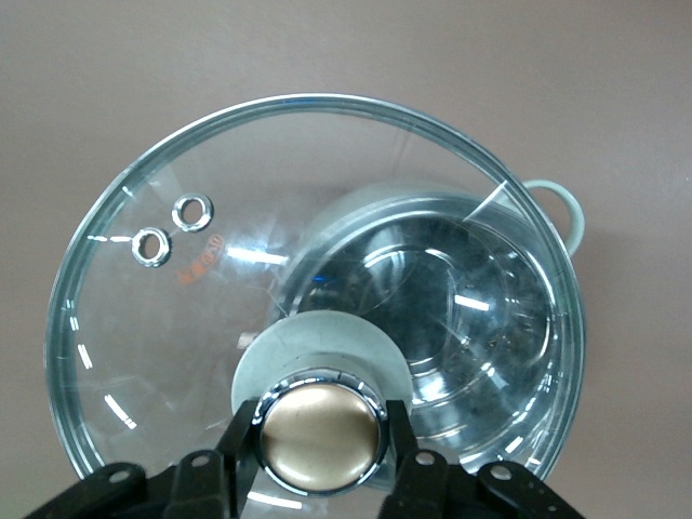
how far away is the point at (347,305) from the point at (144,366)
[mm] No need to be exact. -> 103
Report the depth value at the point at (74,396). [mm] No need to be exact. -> 185
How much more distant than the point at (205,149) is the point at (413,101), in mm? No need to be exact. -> 202
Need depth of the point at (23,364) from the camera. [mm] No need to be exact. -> 431
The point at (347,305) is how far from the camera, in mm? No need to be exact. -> 208
